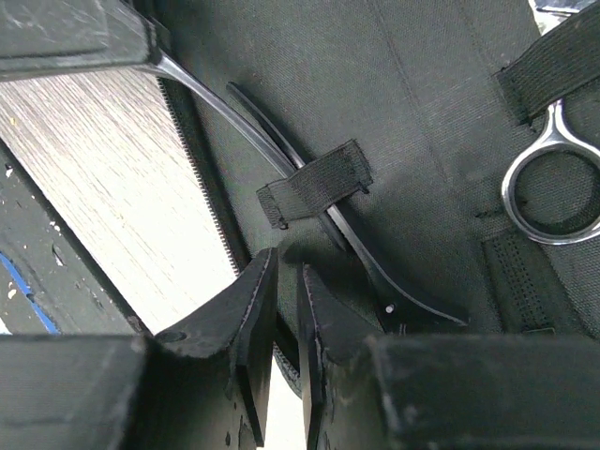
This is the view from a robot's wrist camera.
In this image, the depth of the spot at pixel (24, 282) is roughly 26 centimeters.
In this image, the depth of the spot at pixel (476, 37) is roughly 11 centimeters.
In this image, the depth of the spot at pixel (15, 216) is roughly 26 centimeters.
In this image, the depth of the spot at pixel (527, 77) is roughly 11 centimeters.
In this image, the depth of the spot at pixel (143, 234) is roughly 20 centimeters.
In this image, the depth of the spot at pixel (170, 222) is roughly 19 centimeters.
